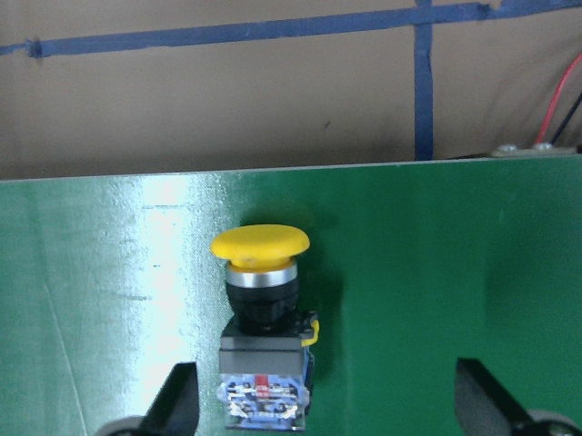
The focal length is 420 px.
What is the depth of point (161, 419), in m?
0.11
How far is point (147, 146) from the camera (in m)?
0.26
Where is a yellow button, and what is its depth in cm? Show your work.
Pixel: (261, 247)
Opposite edges: (210, 247), (307, 247)
Size in the image = 307 - 210 = 97 px
Actual size ≈ 4.0 cm
Depth = focal length * actual size / size in the image = 420 * 4.0 / 97 = 17.3 cm
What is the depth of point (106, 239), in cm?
19.8
